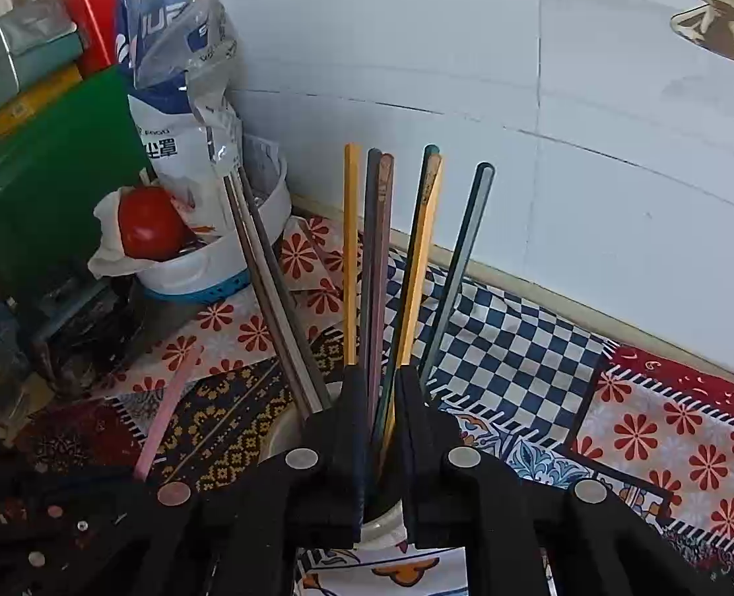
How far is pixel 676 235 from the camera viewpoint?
7.56 inches

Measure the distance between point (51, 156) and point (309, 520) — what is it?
0.46 meters

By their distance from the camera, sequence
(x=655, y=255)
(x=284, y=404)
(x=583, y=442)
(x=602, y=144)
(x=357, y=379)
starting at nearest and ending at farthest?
1. (x=357, y=379)
2. (x=602, y=144)
3. (x=655, y=255)
4. (x=583, y=442)
5. (x=284, y=404)

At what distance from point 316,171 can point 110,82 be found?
262 millimetres

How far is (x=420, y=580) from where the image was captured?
0.22m

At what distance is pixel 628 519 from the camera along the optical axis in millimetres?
56

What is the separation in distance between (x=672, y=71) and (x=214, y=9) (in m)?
0.33

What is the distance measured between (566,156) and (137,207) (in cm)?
35.0

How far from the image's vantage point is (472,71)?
21.4 cm

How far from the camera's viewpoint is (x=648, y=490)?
217 millimetres

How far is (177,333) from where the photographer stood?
0.37 meters

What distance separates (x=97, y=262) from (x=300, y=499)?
33.6 cm

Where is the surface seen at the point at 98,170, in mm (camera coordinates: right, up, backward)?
(-305, 140, -372)

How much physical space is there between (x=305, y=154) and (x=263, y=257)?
21.7 cm

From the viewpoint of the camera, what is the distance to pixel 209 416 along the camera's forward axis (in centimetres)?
32.8

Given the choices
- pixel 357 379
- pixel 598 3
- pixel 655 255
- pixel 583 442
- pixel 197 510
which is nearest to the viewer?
pixel 197 510

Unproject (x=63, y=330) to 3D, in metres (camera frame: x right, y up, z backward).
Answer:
(-0.313, -0.038, -0.336)

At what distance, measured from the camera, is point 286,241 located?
1.212 feet

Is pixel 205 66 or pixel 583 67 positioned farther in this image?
pixel 205 66

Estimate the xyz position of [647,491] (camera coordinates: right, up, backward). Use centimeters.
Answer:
(19.9, -14.2, -21.7)

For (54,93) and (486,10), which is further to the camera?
(54,93)

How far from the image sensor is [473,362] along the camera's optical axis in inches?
12.42

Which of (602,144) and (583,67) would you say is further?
(602,144)
